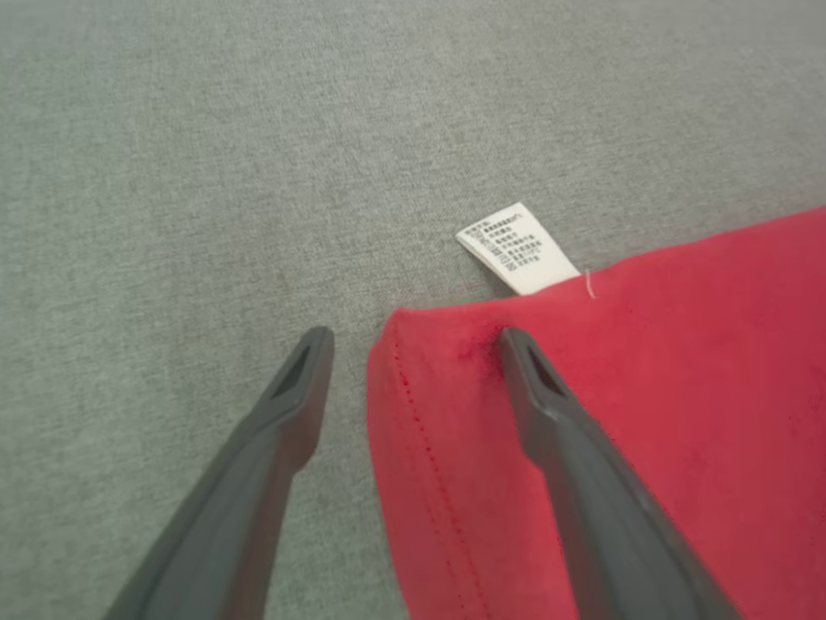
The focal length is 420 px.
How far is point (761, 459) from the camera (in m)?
0.120
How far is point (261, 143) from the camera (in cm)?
13.1
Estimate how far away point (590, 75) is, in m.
0.166
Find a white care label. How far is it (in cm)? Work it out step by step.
Pixel: (519, 250)
Endpoints: (486, 217), (545, 287)
Size in pixels = √((545 − 486)² + (287 − 217)²) = 92 px
Actual size ≈ 2.9 cm
Depth = focal length × actual size / size in pixels = 420 × 2.9 / 92 = 13.2 cm
